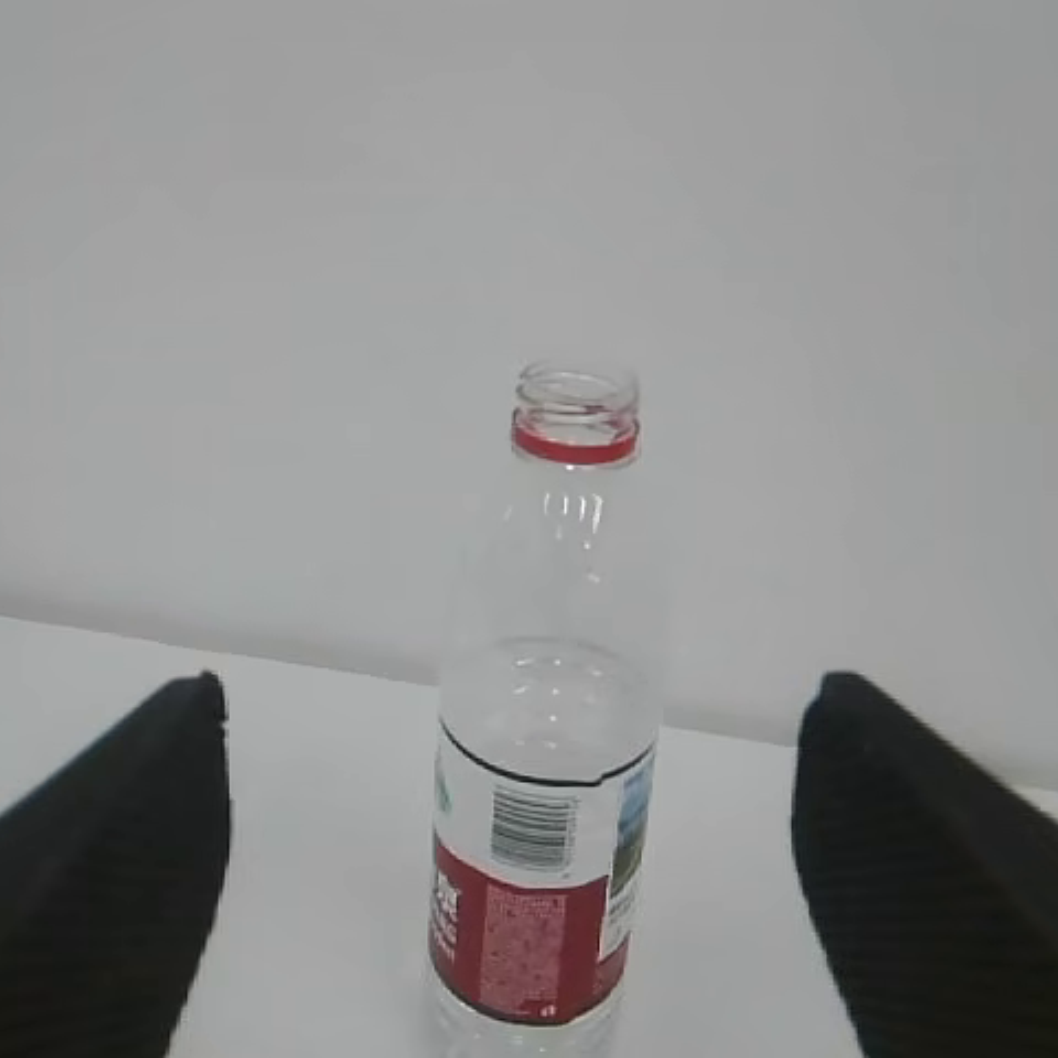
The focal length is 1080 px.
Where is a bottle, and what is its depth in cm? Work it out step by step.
Position in the image: (547, 688)
Edges: (441, 707), (659, 721)
Size in pixels = sqrt((659 - 441)^2 + (721 - 707)^2) = 218 px
Real size: about 5.9 cm
Distance from the camera = focal length * real size / size in pixels = 1080 * 5.9 / 218 = 29.2 cm
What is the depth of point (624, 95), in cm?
41.1
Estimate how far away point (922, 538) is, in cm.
45.6
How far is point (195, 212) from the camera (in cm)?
46.5
